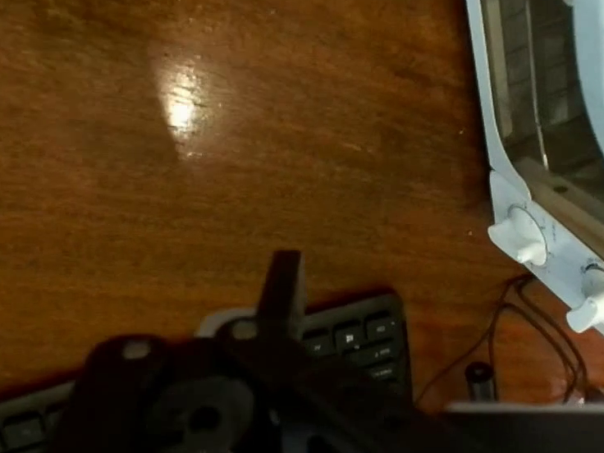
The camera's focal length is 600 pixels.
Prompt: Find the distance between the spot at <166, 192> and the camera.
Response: 366 millimeters

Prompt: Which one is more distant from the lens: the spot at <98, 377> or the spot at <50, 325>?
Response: The spot at <50, 325>

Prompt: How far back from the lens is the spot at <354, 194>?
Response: 405 millimeters

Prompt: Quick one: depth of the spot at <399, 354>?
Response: 465 millimeters

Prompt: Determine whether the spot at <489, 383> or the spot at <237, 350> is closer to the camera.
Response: The spot at <237, 350>

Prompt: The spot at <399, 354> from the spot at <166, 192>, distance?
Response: 220 millimeters

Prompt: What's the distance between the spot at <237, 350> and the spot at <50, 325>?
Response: 311 millimeters

